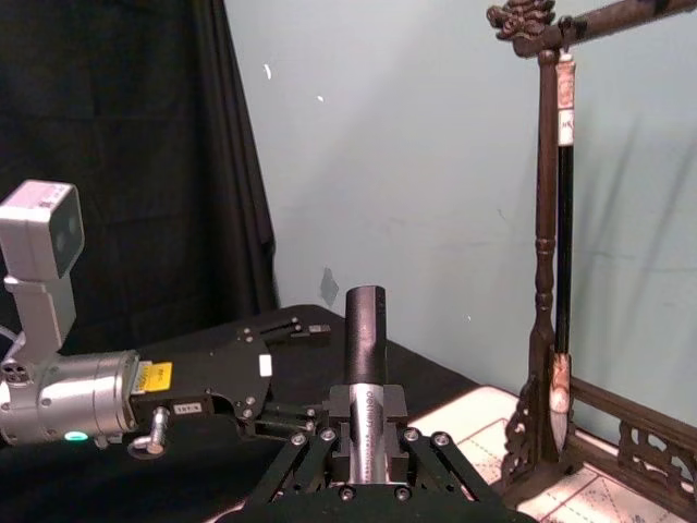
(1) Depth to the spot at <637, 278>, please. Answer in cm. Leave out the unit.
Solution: 34.9
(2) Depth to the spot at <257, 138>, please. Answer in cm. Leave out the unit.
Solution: 91.7
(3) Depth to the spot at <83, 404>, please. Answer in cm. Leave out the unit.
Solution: 27.9
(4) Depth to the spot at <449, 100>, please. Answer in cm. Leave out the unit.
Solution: 47.7
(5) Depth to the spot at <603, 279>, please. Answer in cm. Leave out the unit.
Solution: 37.2
